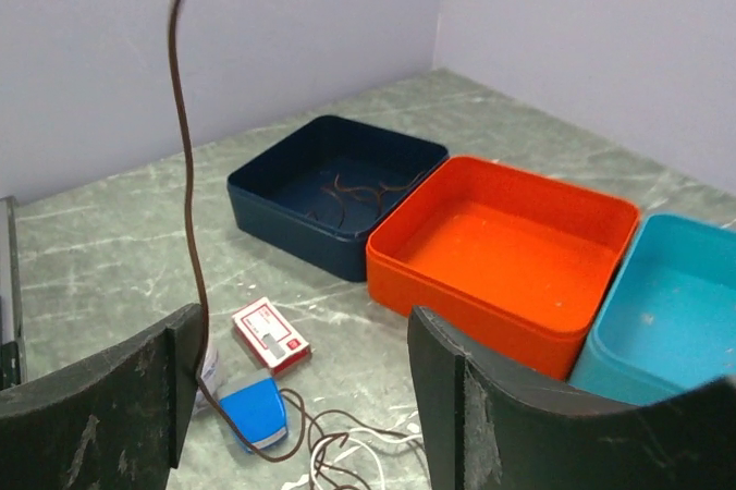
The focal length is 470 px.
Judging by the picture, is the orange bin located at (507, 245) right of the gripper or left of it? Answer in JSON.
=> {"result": "right"}
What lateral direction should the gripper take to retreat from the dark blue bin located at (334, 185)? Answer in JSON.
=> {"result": "left"}
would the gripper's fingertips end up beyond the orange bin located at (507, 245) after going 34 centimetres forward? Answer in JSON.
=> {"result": true}
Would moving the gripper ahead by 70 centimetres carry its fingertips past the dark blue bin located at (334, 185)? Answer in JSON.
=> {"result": true}
